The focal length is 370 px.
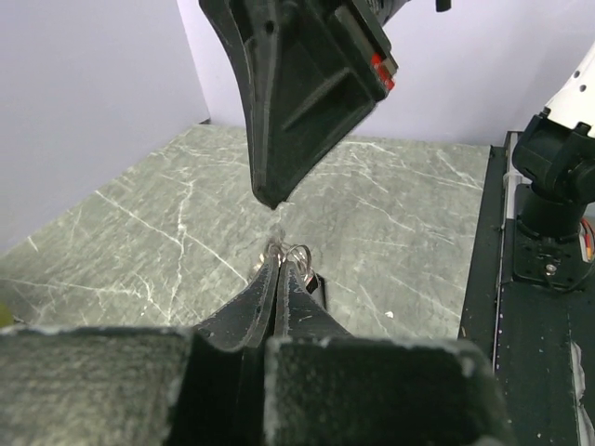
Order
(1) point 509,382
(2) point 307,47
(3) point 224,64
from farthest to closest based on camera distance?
(3) point 224,64, (1) point 509,382, (2) point 307,47

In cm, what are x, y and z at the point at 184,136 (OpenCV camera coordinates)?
(-27.6, -22.0, 89.5)

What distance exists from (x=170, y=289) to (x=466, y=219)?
0.422m

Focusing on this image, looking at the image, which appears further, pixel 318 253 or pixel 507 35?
pixel 507 35

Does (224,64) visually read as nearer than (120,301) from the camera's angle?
No

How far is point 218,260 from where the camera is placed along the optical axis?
521 millimetres

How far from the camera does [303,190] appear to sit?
0.631 m

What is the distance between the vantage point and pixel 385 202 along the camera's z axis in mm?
574

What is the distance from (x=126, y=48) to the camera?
2.433ft

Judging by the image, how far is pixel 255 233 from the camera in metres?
0.558

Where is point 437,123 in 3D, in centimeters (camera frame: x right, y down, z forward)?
(28.6, -20.7, 73.4)

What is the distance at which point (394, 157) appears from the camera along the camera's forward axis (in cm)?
67.6

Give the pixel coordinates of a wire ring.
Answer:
(299, 253)

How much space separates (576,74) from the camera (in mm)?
360

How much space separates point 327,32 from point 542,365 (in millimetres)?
351

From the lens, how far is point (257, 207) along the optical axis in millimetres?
611

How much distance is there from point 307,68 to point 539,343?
0.350 metres

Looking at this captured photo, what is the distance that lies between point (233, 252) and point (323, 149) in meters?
0.370
